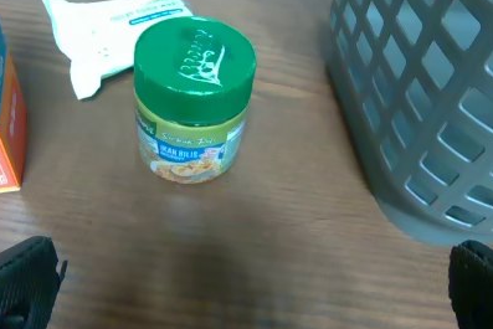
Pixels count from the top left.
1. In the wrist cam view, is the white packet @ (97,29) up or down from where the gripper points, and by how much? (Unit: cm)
up by 0.3 cm
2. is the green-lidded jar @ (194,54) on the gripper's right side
no
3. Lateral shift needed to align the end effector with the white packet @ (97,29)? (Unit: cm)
left by 11.2 cm
